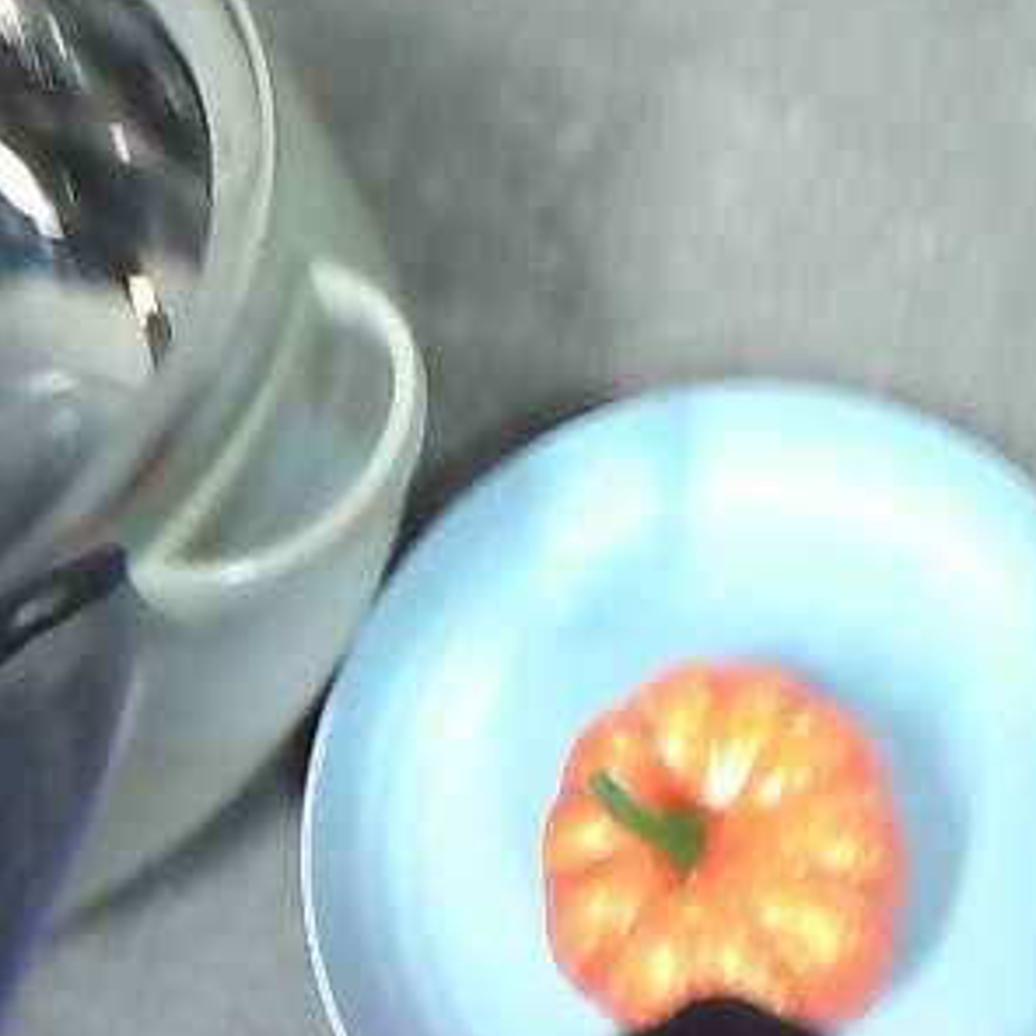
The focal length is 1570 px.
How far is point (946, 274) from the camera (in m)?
0.447
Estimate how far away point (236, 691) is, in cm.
33.6
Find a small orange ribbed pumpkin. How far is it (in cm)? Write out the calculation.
Position in the image: (722, 848)
Opposite edges: (544, 845), (901, 845)
Size in pixels = 901 - 544 = 357 px
Actual size: about 7.2 cm
Distance from the camera = focal length * actual size / size in pixels = 1570 * 7.2 / 357 = 31.7 cm
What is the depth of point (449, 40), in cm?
51.2
